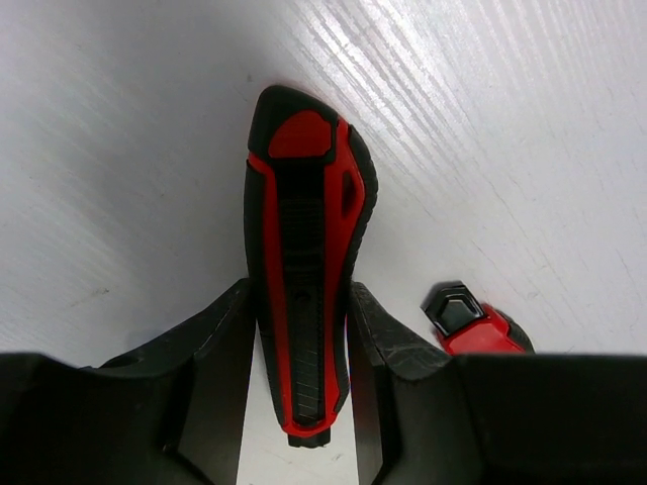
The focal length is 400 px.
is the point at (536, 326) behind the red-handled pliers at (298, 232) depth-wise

yep

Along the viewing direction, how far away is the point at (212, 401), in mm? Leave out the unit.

83

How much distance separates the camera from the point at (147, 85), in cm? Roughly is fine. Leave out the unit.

11

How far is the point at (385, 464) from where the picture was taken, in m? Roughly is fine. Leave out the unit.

0.07

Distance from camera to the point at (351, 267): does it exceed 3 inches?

yep

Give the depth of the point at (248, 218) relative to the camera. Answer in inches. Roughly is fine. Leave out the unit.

5

